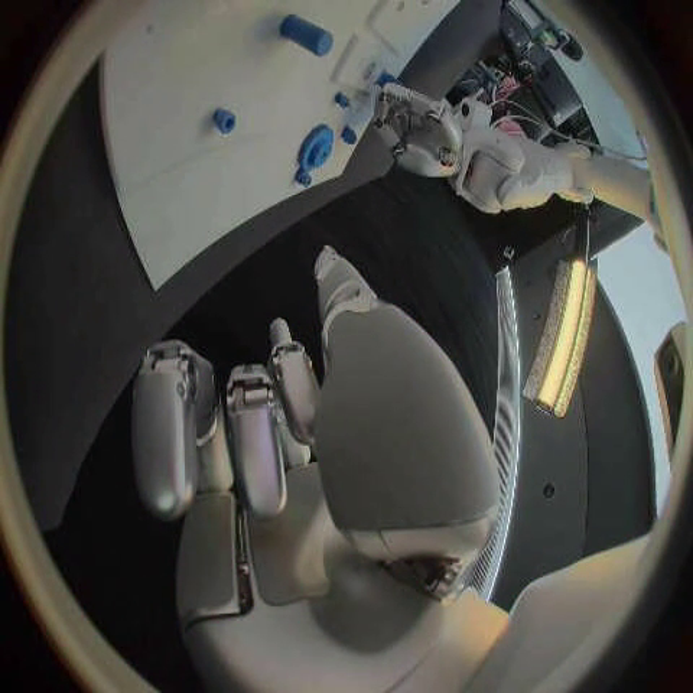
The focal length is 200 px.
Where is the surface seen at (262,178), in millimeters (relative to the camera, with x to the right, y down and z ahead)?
(-96, -165, 193)

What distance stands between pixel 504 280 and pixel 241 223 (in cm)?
297.1

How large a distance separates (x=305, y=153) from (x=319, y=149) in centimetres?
2.3

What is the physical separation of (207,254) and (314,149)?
0.184 meters

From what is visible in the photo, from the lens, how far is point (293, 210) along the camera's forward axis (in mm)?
346

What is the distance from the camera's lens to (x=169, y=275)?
0.165 meters

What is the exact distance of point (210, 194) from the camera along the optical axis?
0.471 feet

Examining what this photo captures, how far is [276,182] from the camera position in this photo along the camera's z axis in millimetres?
224

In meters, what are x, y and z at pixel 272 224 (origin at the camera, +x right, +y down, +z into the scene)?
(-0.125, -0.178, 0.315)

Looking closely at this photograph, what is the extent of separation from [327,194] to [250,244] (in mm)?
225

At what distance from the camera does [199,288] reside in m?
0.244

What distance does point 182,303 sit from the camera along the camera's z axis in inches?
8.78

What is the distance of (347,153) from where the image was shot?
1.032 ft

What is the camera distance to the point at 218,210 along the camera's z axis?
0.171 m

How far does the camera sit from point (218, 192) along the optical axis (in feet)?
0.500

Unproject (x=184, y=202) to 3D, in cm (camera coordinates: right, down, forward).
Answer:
(-14.0, -10.3, 12.2)

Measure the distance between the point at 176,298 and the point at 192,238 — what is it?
0.081 meters
